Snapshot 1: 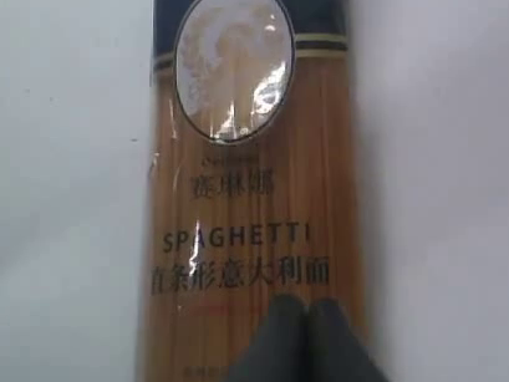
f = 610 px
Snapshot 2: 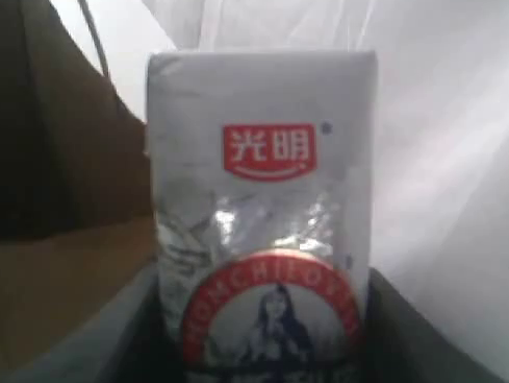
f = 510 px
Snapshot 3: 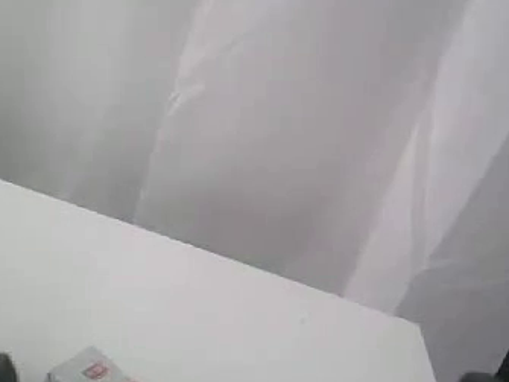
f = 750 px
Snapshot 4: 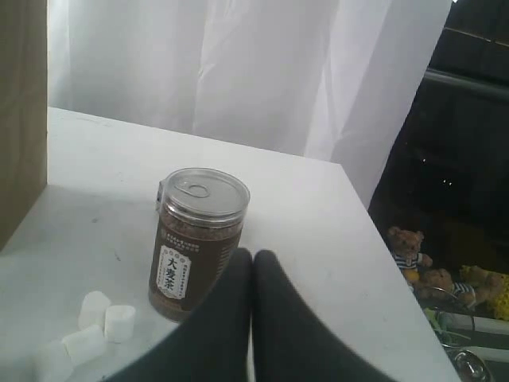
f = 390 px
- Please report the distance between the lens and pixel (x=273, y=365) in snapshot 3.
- Approx. 61.0 centimetres
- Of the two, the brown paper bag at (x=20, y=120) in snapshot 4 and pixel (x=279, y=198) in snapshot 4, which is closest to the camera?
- The brown paper bag at (x=20, y=120) in snapshot 4
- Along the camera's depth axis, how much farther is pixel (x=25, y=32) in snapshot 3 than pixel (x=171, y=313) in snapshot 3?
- Approx. 9.3 centimetres
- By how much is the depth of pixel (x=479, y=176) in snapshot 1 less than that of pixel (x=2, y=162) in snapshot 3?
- 53.3 centimetres
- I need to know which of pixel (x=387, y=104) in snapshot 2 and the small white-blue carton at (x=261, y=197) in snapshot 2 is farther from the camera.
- Pixel (x=387, y=104) in snapshot 2
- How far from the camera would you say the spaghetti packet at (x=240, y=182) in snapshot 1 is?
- Approx. 23.6 centimetres
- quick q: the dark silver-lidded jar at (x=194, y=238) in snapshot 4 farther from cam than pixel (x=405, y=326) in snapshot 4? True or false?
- False
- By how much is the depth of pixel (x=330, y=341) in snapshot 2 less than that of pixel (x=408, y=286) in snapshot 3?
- 72.3 centimetres
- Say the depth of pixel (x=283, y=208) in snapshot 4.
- Approx. 58.5 centimetres
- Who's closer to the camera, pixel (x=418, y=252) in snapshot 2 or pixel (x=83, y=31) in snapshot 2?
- Pixel (x=418, y=252) in snapshot 2
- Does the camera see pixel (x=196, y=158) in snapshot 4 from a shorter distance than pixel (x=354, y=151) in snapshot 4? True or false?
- True
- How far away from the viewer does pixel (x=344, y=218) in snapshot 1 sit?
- Approx. 23.0 centimetres
